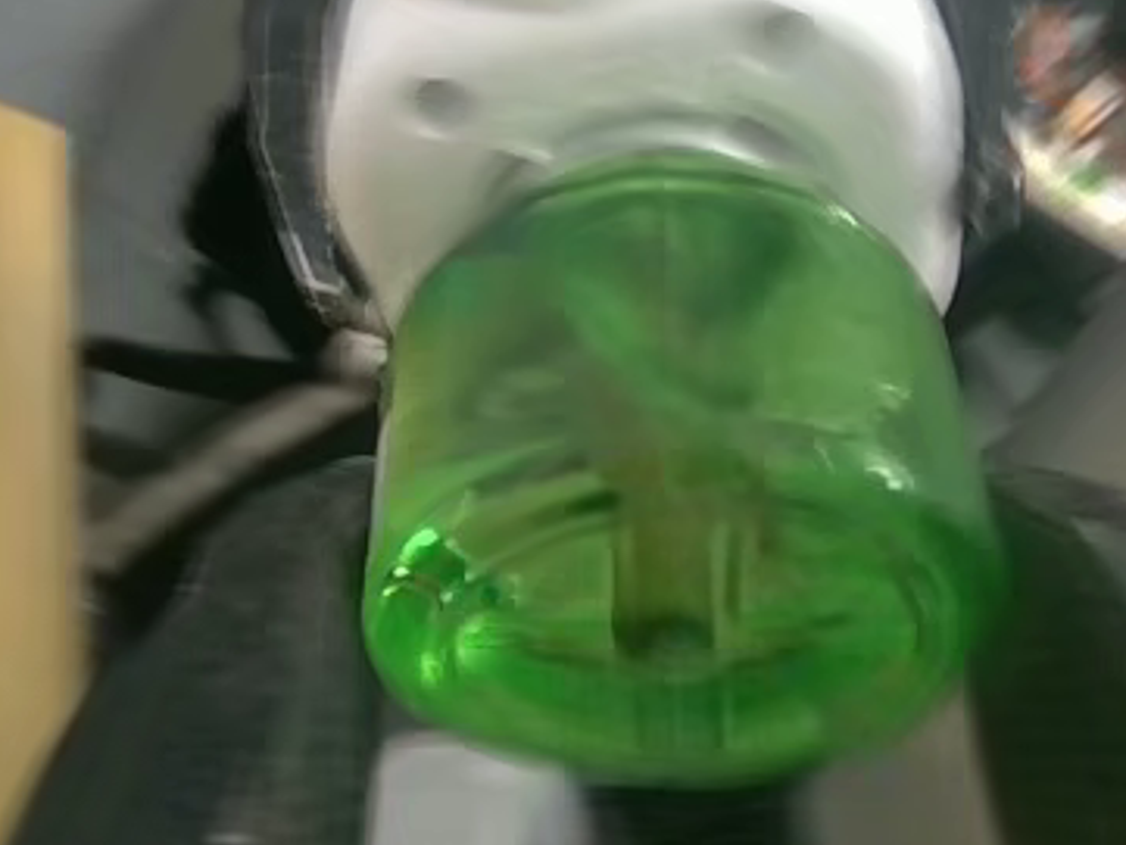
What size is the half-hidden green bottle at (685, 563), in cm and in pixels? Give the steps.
True size ≈ 4.3 cm
Edges: (662, 782), (728, 159)
Size in the image = sqrt((728 - 662)^2 + (782 - 159)^2) = 626 px
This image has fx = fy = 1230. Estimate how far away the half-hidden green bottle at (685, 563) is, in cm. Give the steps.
Distance = focal length * true size / size in the image = 1230 * 4.3 / 626 = 8.4 cm
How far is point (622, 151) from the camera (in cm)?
8.8
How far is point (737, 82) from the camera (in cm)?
8.9
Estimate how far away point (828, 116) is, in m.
0.090
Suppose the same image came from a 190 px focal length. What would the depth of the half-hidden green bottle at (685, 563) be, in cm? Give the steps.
Distance = focal length * true size / size in the image = 190 * 4.3 / 626 = 1.3 cm
